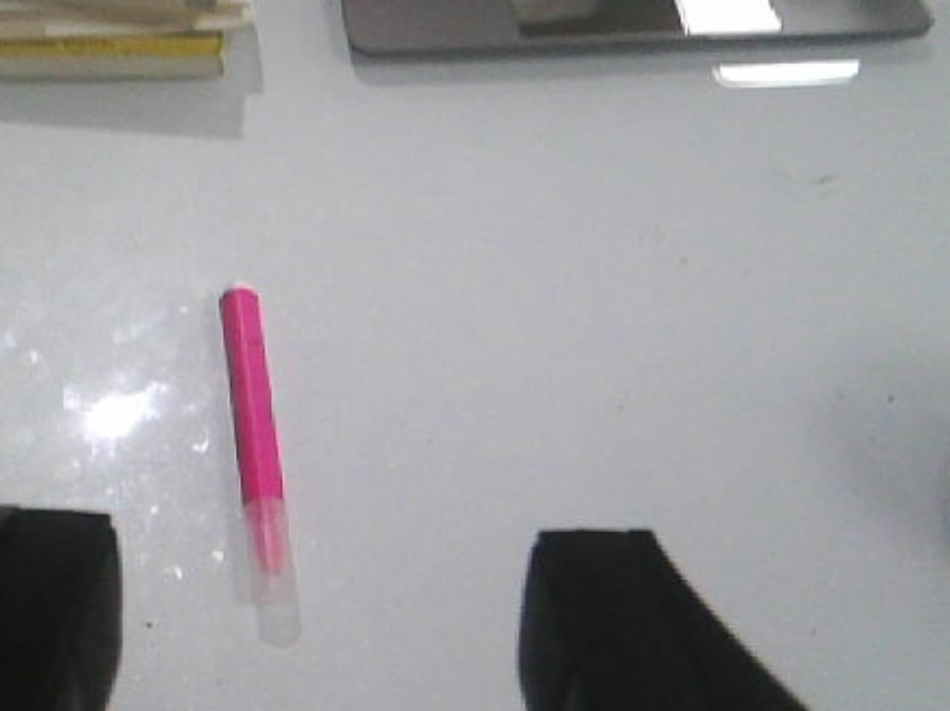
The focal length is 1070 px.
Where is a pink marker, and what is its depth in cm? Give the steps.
Position in the image: (252, 399)
Edge pixels: (238, 287), (279, 639)
Span in the image = sqrt((279 - 238)^2 + (639 - 287)^2) = 354 px
True span ≈ 13.6 cm
Distance from the camera = focal length * true span / span in the image = 1070 * 13.6 / 354 = 41.1 cm
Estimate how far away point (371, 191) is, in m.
0.476
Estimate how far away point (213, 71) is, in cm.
50.2
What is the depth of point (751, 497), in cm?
40.8
